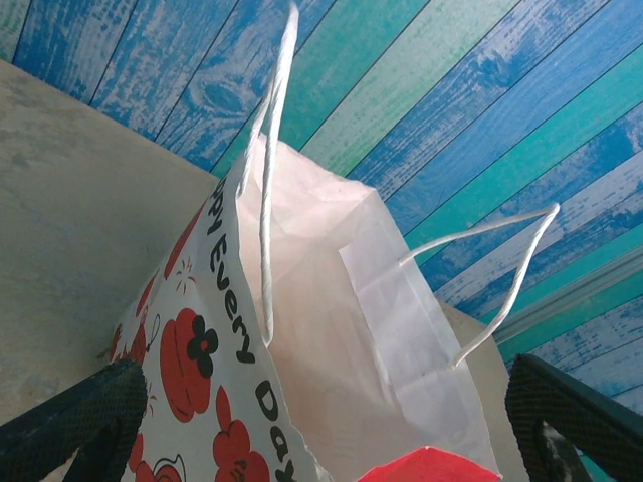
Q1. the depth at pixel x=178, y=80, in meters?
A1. 0.540 m

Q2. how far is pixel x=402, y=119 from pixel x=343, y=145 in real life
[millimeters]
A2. 101 mm

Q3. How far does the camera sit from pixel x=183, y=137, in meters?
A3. 0.597 m

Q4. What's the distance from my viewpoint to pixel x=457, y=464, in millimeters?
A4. 179 mm

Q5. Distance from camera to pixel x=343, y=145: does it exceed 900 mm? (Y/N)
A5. N

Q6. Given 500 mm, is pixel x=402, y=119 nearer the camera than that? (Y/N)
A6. N

